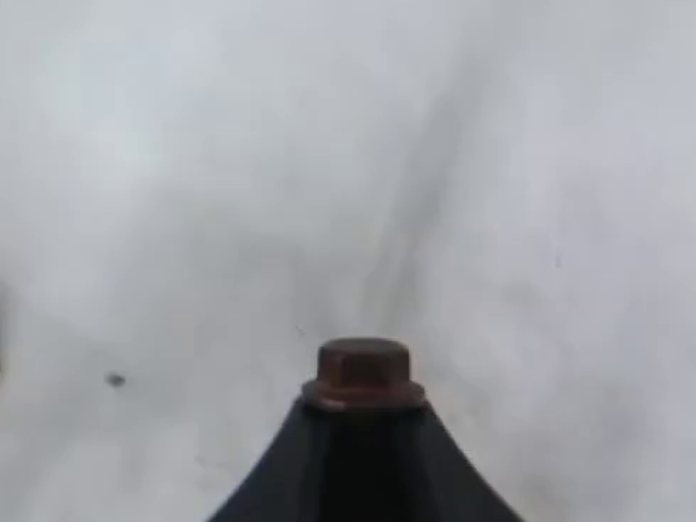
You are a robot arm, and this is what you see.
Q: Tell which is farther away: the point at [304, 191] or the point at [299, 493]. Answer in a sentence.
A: Checking the point at [304, 191] against the point at [299, 493], the farther from the camera turns out to be the point at [304, 191].
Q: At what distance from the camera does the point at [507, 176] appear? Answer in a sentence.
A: The range from the camera to the point at [507, 176] is 0.222m.
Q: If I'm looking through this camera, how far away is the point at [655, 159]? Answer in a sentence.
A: The distance from the camera to the point at [655, 159] comes out to 0.223m.
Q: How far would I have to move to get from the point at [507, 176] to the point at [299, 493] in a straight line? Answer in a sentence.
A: Between the point at [507, 176] and the point at [299, 493], the distance is 0.159m.
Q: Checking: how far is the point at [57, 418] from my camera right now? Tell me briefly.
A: The camera is separated from the point at [57, 418] by 0.213m.
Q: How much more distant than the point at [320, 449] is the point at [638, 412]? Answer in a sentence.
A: Subtracting the depth of the point at [320, 449] from that of the point at [638, 412] gives 0.119m.
